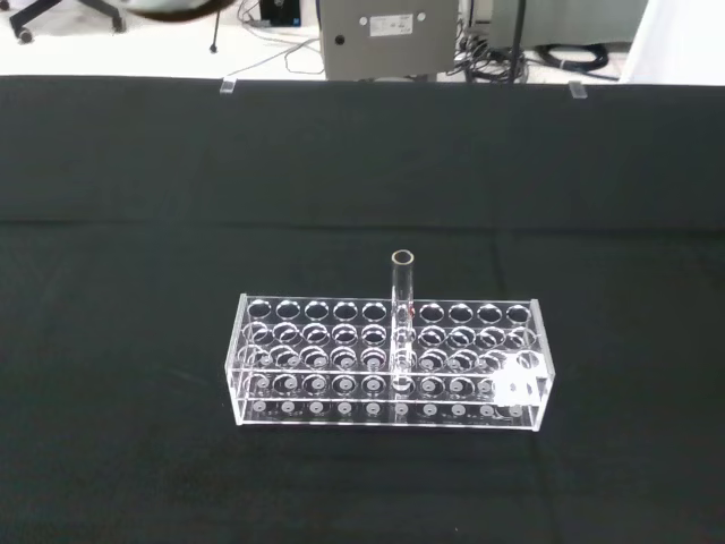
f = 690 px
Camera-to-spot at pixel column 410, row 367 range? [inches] 21.5 inches
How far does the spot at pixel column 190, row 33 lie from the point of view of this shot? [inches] 105.0 inches
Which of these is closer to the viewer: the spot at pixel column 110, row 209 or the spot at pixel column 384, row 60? the spot at pixel column 110, row 209
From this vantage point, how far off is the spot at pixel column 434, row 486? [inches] 20.8 inches
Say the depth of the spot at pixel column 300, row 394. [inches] 22.3 inches
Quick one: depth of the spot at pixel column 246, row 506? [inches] 20.4 inches
